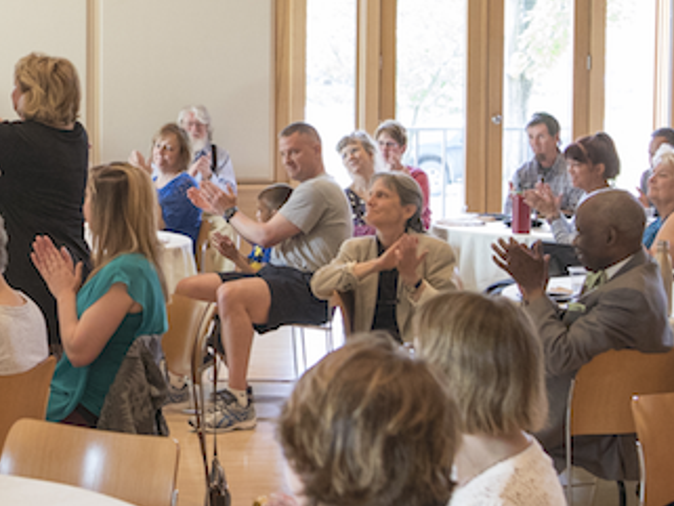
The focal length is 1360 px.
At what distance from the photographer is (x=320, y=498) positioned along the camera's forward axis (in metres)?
1.48

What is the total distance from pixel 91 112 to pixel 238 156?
0.99m

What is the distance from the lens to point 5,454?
8.59ft

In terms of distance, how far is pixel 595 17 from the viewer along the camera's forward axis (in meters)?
10.1

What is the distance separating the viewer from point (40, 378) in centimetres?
329

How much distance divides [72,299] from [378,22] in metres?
6.24

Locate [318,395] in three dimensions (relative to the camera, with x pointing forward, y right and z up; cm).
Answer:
(148, -2, -15)

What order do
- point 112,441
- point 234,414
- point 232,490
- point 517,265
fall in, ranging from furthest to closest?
point 234,414
point 232,490
point 517,265
point 112,441

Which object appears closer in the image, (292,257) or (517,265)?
(517,265)

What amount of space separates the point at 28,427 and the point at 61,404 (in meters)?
1.10

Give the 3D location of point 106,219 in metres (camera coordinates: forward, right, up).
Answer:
(3.84, -0.62, 0.09)

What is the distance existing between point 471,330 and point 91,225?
217cm

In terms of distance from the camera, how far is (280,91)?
30.9 ft

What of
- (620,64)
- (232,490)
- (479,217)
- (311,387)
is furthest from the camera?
(620,64)

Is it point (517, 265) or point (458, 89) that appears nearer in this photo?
point (517, 265)

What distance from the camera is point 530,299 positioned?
368cm

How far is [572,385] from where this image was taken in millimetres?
3612

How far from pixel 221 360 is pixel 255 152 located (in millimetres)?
3184

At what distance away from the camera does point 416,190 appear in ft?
16.7

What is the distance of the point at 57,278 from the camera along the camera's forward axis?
3.68 m

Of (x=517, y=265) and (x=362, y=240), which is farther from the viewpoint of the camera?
(x=362, y=240)

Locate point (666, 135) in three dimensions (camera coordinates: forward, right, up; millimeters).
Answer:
(9039, 2222, 797)

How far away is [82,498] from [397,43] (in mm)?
7771
